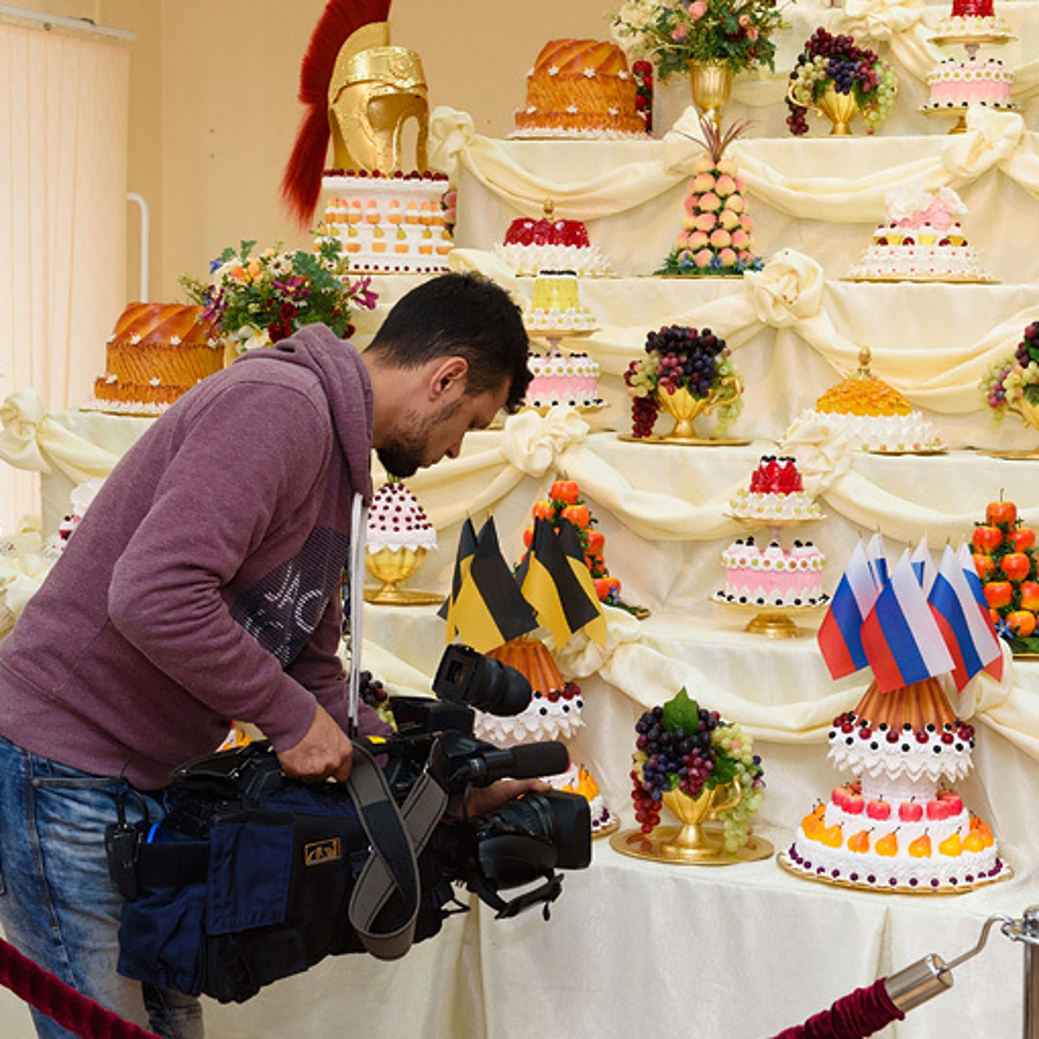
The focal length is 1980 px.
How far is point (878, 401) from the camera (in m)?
4.148
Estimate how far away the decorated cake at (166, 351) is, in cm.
490.2
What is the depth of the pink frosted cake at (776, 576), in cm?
389.6
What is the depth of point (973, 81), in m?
4.812
